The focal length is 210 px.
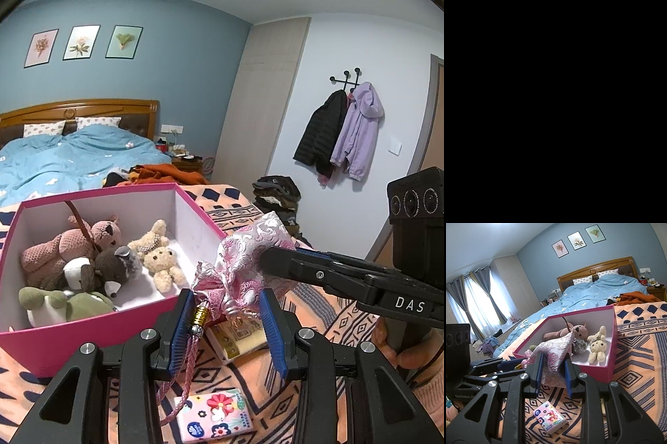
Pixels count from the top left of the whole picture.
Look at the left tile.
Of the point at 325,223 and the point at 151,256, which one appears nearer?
the point at 151,256

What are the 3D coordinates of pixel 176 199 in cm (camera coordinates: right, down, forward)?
(-8.3, -4.2, 37.9)

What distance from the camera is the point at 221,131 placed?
2.37 m

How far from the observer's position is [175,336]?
7.6 cm

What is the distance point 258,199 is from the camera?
1670 millimetres

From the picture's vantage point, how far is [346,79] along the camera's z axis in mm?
1107

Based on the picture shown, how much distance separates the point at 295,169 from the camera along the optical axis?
163.9 centimetres

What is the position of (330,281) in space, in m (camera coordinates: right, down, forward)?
(0.059, 0.031, 0.100)

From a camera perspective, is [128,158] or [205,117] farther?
[205,117]

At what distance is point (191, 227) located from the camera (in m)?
0.34

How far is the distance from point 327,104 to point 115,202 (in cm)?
157.6

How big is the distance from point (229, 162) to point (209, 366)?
89.09 inches

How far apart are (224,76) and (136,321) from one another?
2542 millimetres

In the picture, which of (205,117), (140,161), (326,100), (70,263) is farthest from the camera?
(205,117)

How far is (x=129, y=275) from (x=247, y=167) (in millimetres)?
1978

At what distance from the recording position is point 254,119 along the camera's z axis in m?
1.92

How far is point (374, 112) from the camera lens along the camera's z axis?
93.7cm
